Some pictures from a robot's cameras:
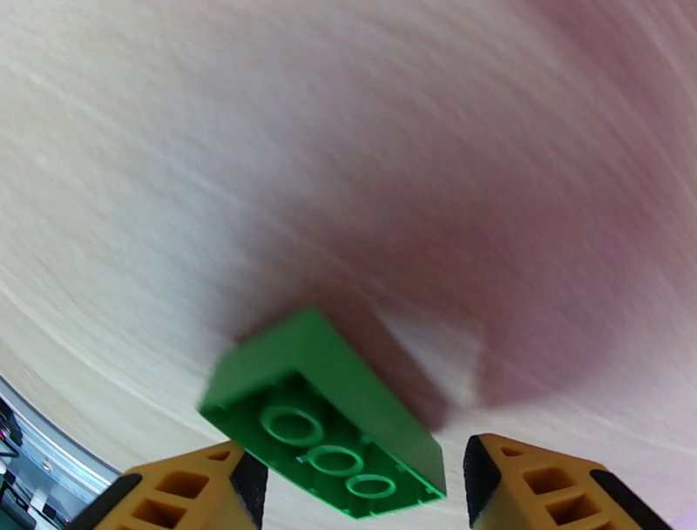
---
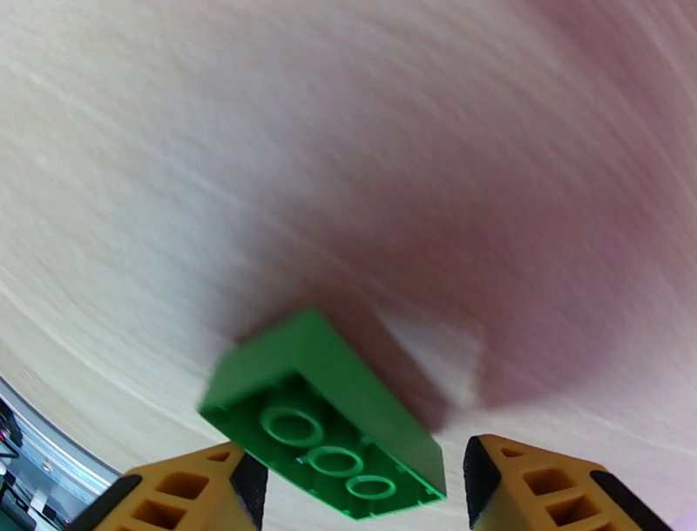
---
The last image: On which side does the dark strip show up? left
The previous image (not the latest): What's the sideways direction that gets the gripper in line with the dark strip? left
